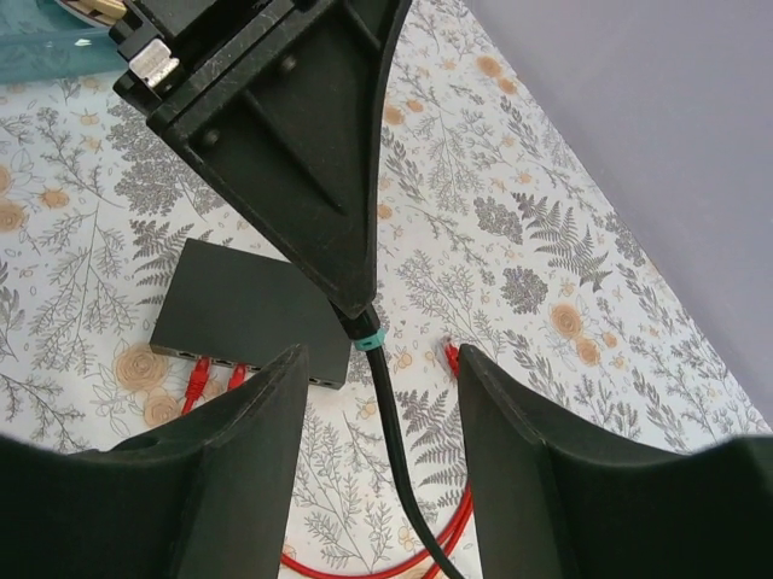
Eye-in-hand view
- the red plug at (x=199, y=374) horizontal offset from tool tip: left by 15 centimetres
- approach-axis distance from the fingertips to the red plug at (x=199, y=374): 11 centimetres
